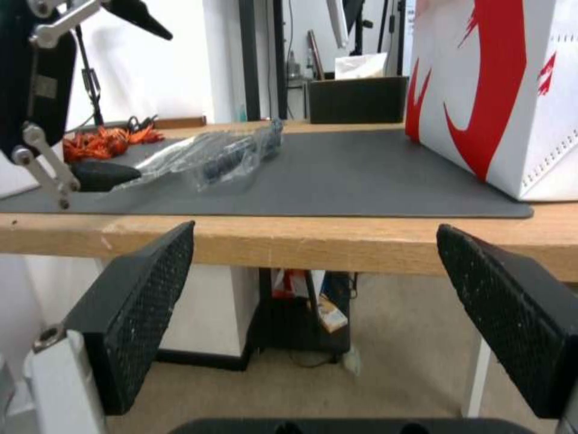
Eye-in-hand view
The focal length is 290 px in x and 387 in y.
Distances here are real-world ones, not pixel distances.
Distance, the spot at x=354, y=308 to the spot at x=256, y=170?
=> 117.0 cm
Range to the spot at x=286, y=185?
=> 32.0 cm
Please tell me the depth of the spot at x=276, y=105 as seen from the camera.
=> 143.9 cm
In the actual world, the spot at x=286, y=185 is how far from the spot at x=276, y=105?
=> 119.0 cm
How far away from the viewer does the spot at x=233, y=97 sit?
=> 103.9 cm
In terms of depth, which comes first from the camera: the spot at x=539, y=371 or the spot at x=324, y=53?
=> The spot at x=539, y=371
